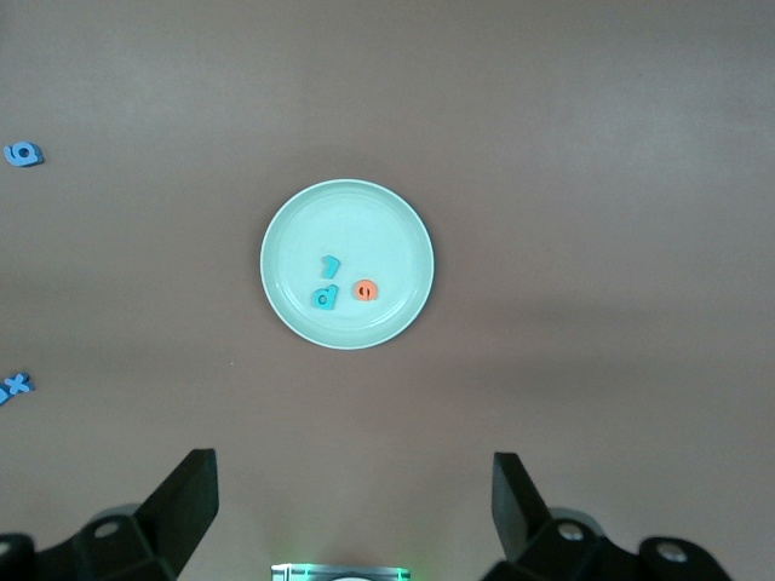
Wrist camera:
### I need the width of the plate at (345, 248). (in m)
0.197 meters

